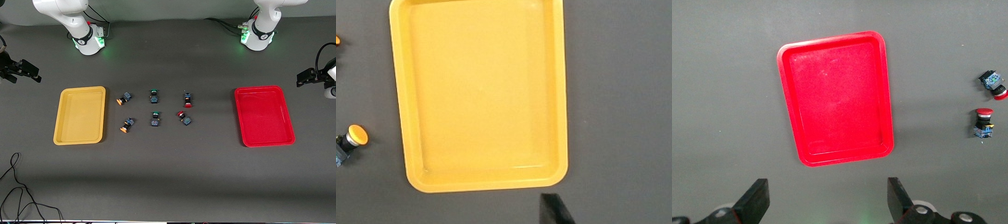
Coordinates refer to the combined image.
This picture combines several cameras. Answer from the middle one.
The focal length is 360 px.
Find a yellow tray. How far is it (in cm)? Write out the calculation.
Pixel: (481, 97)
Edge pixels: (397, 92), (566, 81)
Size in the image = sqrt((566 - 397)^2 + (92 - 81)^2) = 169 px
Physical size ≈ 26.8 cm
Distance from the camera = focal length * physical size / size in the image = 360 * 26.8 / 169 = 57.1 cm
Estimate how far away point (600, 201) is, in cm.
61.8
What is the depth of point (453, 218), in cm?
63.8
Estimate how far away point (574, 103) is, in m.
0.593
